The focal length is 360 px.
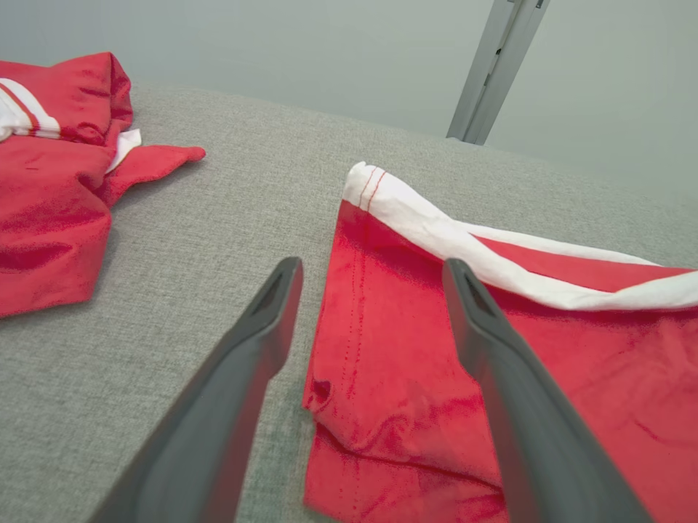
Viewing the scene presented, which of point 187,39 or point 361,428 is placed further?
point 187,39

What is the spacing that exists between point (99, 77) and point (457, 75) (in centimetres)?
50.6

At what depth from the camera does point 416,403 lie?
14.2 centimetres

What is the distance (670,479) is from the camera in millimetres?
129

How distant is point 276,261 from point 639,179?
30.78 inches

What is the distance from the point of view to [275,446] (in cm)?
13.1

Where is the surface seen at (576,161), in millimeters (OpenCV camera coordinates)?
(430, -189, 642)

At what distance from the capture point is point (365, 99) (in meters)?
0.59

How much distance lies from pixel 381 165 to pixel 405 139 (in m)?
0.07

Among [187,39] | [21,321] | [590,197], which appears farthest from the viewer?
[187,39]

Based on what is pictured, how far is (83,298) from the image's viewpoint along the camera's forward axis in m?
0.15

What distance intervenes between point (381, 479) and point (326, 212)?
146mm

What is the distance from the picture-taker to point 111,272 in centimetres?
16.8

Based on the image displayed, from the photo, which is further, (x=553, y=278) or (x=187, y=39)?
(x=187, y=39)

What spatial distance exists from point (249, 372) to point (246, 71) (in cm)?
62.0

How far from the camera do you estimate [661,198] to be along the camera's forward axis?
0.33m

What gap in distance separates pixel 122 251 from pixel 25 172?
51 mm

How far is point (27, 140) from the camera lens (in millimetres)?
171

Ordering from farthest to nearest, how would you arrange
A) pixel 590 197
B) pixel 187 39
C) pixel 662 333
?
1. pixel 187 39
2. pixel 590 197
3. pixel 662 333

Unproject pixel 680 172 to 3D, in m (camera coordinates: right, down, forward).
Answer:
(0.643, -0.172, 0.638)

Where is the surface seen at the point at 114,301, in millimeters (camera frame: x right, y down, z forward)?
(-103, 18, 158)

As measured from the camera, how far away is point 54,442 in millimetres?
121

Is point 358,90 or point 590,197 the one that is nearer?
point 590,197
